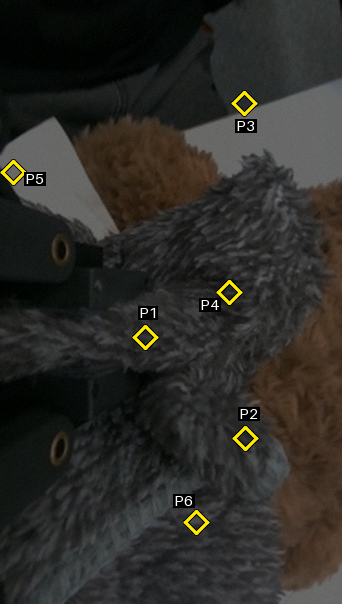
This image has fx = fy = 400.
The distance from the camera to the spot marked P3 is 1.177 m.
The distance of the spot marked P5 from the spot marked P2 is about 0.152 m.
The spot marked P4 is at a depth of 0.104 m.
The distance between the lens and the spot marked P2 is 0.096 m.
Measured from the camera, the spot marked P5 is 0.177 m away.
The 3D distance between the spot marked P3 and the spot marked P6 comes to 1.258 m.
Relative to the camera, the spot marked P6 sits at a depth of 0.134 m.
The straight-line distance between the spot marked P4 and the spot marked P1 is 0.029 m.
